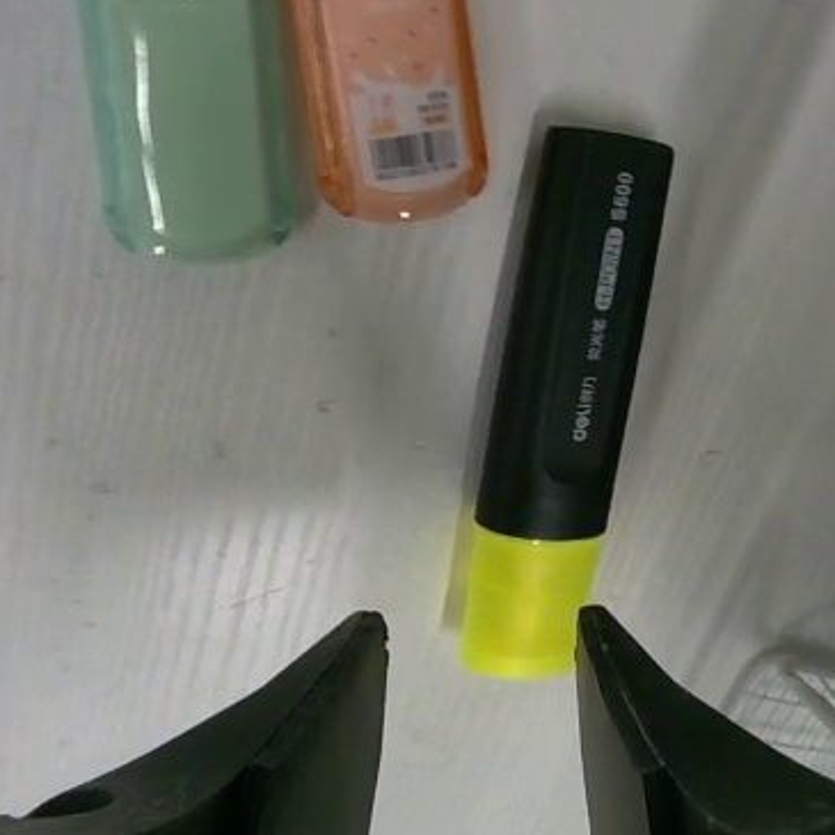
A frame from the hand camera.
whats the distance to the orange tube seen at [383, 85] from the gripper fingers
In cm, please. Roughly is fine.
8 cm

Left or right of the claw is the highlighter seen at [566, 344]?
Right

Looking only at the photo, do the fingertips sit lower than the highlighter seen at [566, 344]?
Yes

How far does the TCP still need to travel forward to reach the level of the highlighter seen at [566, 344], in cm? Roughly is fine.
4 cm

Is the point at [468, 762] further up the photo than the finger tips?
No

